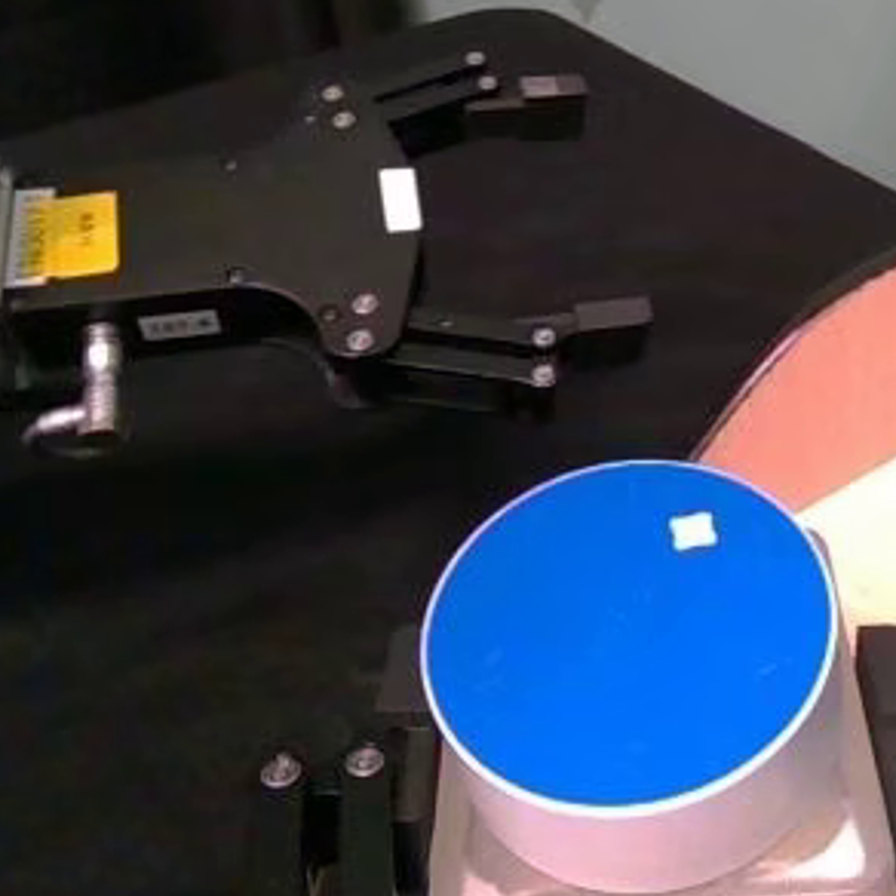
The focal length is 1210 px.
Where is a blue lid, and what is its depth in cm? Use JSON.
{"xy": [676, 633], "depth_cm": 13.3}
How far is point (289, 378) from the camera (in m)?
0.470
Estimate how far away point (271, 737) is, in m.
0.332
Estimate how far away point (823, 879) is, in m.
0.126
